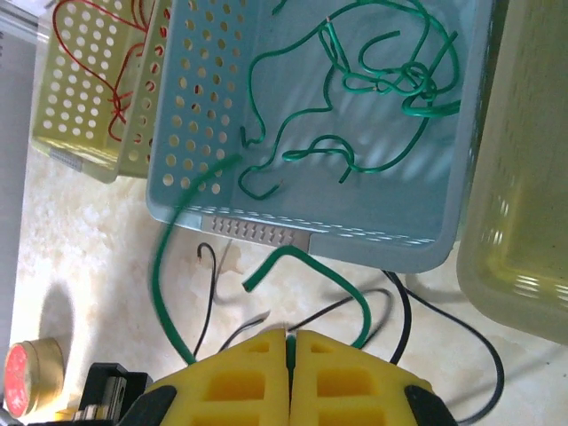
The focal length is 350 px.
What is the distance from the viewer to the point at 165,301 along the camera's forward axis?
36.5cm

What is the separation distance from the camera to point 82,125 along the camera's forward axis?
433 mm

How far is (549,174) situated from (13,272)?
825mm

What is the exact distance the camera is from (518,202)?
190 millimetres

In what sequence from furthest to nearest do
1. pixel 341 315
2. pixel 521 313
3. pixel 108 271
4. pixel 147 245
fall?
1. pixel 108 271
2. pixel 147 245
3. pixel 341 315
4. pixel 521 313

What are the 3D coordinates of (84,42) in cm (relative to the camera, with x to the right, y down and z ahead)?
(-23.7, -20.7, 41.0)

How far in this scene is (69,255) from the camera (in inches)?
19.61

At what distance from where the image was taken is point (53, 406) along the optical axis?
486 mm

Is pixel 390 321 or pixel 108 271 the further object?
pixel 108 271

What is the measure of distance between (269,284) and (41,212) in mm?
482

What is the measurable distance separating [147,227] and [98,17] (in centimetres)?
26.0

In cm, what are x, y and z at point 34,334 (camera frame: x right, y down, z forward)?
(-39.5, 18.6, 54.6)

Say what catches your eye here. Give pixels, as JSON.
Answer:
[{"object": "green strand", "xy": [311, 263]}]

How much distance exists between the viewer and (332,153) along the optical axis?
0.856ft

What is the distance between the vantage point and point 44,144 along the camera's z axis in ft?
1.243

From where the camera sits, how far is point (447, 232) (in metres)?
0.137

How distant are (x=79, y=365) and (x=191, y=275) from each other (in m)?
0.252

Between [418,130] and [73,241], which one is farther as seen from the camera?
[73,241]
